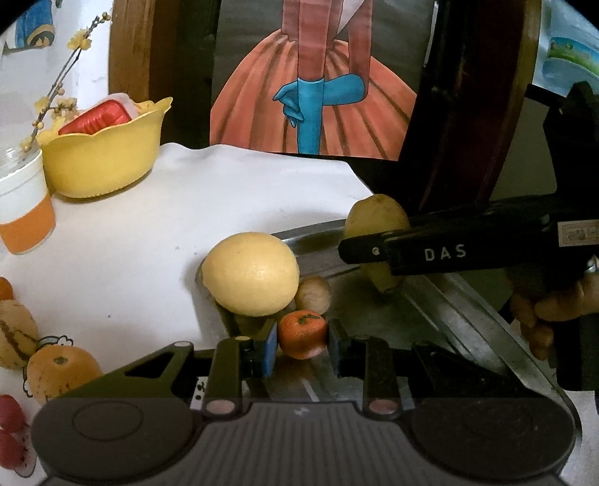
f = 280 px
Compare the metal tray with the small mandarin: which one is closer to the camera? Answer: The small mandarin.
would the yellow lemon be more than 0.029 m across Answer: Yep.
What's the distance to the yellow lemon from the camera position? Answer: 0.161 m.
